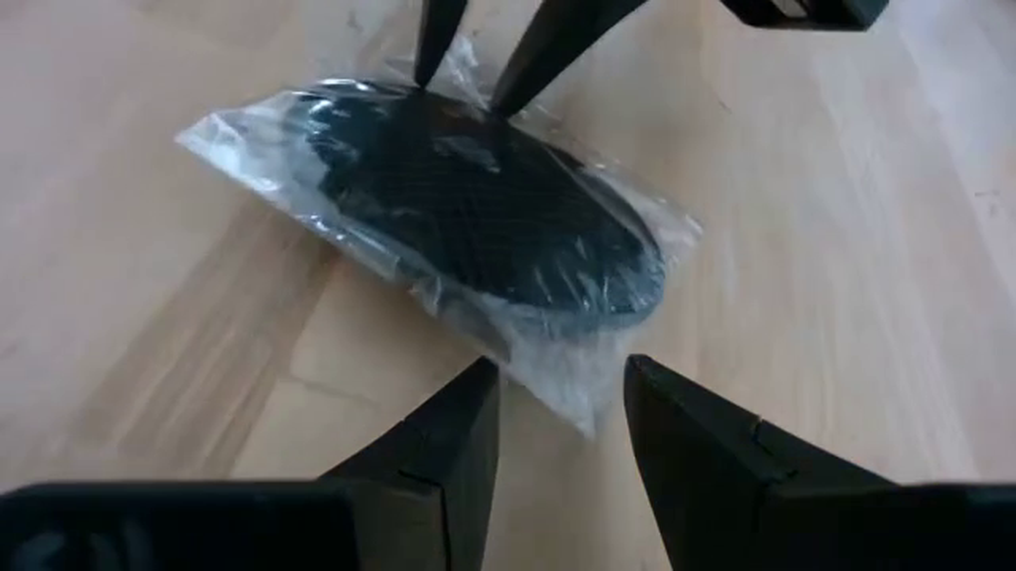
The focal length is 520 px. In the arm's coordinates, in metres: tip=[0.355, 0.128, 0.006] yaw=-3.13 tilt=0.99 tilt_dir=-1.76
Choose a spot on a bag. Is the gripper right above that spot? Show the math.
Bag: pixel (580, 395)
Where the gripper would land: (546, 396)
Offset right in the image ≈ 0.008 m
Offset up in the image ≈ 0.001 m
Image right, in the arm's axes = (cos(yaw), sin(yaw)) = (cos(-3.13), sin(-3.13)) = (-1.000, -0.012)
Image up, in the arm's axes = (-sin(yaw), cos(yaw)) = (0.012, -1.000)
Move = offset right × image right + offset up × image up = 0.008 × (-1.000, -0.012) + 0.001 × (0.012, -1.000) = (-0.008, -0.001) m
Goal = tip + move = (0.355, 0.128) + (-0.008, -0.001) = (0.347, 0.127) m
Length of the move = √((-0.008)² + (-0.001)²) = 0.008 m
Lined up (within 0.02 m)? 0.008 < 0.02, so yes
